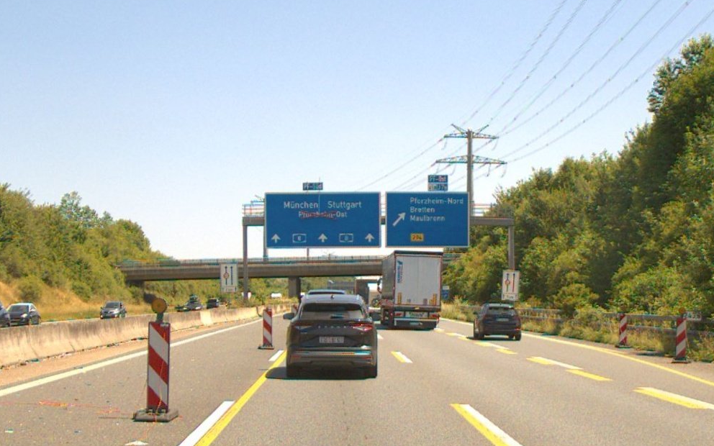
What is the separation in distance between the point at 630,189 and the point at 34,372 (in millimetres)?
56505

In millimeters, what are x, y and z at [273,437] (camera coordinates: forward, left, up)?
(12729, 917, -2259)

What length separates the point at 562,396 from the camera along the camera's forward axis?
19.0m

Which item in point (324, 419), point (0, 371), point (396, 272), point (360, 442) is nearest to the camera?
point (360, 442)

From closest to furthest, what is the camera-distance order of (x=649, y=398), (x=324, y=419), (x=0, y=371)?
(x=324, y=419), (x=649, y=398), (x=0, y=371)

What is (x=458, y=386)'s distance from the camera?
2044 centimetres

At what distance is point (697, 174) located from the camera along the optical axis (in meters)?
51.3

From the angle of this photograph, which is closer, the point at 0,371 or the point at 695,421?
the point at 695,421

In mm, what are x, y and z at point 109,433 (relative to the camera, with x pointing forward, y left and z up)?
(13032, 2795, -2262)

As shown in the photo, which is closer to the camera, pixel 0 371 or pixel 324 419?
pixel 324 419

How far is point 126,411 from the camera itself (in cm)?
1554

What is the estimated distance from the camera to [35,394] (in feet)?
59.0

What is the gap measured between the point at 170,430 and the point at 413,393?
20.8 ft

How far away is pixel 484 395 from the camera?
18.9 m

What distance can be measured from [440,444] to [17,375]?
12458mm

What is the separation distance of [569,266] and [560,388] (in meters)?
57.5

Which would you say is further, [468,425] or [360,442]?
[468,425]

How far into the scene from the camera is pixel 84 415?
1496 cm

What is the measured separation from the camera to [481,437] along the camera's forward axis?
12874 mm

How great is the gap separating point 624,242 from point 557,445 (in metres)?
54.8

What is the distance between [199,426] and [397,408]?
11.8 ft

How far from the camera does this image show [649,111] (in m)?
68.5

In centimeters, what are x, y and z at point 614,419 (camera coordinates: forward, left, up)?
(1523, -340, -248)
